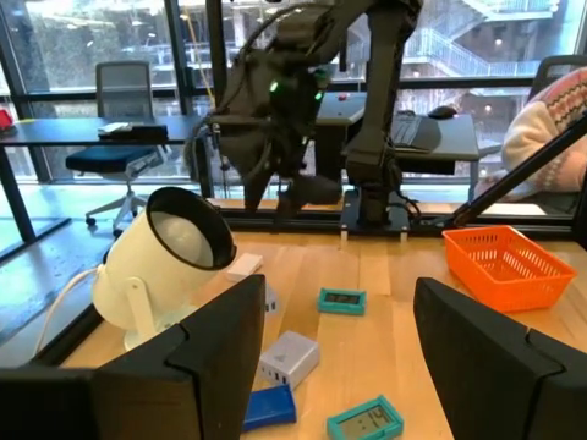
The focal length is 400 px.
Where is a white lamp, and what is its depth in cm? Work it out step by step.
Location: (174, 248)
Endpoints: (116, 324), (210, 204)
Apparent size = sqrt((210 - 116)^2 + (324 - 204)^2) = 152 px
True size: about 16.8 cm
Depth = focal length * true size / apparent size = 400 * 16.8 / 152 = 44.2 cm
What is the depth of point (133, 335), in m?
0.466
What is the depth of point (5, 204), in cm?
329.5
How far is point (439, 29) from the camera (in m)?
3.031
